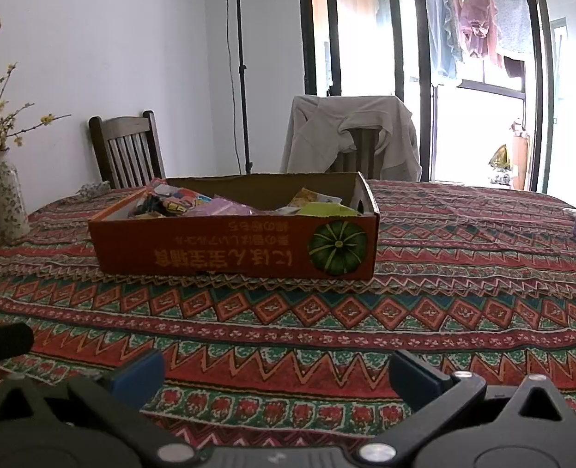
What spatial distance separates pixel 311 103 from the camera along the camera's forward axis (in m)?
1.304

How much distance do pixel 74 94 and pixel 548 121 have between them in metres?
2.725

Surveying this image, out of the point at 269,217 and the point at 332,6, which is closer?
the point at 269,217

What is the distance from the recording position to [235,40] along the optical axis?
5.643 ft

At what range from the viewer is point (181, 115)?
5.418 ft

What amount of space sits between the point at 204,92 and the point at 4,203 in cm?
159.5

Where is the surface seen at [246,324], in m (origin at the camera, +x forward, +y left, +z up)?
(0.285, 0.035, -0.077)

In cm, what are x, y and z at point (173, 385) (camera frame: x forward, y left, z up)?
(21.4, 8.0, -10.5)

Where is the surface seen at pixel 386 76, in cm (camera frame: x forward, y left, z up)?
(202.2, -64.1, 104.3)

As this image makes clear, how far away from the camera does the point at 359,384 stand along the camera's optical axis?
0.213m

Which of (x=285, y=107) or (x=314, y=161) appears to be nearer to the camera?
(x=314, y=161)

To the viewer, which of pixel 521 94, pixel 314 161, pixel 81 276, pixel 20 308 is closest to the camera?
pixel 20 308

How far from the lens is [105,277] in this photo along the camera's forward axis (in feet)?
1.242

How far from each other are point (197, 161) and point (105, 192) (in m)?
1.059

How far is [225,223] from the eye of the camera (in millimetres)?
339

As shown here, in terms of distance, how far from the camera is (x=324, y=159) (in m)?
1.336

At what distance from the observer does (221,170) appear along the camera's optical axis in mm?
2161

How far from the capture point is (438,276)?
35.1cm

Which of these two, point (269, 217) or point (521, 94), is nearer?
point (269, 217)

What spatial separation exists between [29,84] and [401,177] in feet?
4.237

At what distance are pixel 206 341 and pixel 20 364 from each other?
0.585ft

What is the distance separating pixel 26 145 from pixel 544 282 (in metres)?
1.103

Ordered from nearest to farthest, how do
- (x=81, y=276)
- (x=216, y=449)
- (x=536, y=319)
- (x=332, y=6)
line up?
(x=216, y=449), (x=536, y=319), (x=81, y=276), (x=332, y=6)
